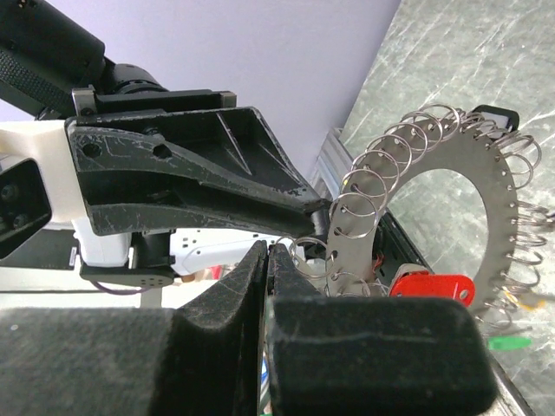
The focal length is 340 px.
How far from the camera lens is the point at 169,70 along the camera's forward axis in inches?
23.52

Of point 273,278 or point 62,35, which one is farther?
point 62,35

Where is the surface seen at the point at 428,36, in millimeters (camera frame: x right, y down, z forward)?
(219, -255, 510)

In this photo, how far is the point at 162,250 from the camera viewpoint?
0.493 m

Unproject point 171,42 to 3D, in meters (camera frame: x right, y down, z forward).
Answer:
(-0.189, -0.273, 0.569)

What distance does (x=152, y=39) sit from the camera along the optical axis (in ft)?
1.833

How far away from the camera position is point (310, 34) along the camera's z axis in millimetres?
613

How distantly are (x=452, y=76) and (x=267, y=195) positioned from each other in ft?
1.369

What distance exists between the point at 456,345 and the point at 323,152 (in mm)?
758

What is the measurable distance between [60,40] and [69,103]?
4.0 centimetres

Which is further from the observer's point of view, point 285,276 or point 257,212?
point 257,212

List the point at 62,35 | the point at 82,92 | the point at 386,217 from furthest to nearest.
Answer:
1. the point at 386,217
2. the point at 62,35
3. the point at 82,92

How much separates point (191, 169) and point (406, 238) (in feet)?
1.380

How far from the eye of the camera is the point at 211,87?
2.083 feet

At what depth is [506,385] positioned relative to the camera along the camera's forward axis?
14.11 inches

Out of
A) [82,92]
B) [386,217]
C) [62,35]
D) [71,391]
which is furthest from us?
[386,217]

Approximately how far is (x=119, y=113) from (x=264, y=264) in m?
0.120

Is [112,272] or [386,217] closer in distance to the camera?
[112,272]

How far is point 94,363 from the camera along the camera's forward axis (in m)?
0.031

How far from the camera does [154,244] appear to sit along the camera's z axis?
496 millimetres

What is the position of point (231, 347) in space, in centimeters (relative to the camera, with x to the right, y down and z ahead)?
(-0.8, 2.2, 5.3)

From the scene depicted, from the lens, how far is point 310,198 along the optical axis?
168 millimetres

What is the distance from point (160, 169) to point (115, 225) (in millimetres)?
45
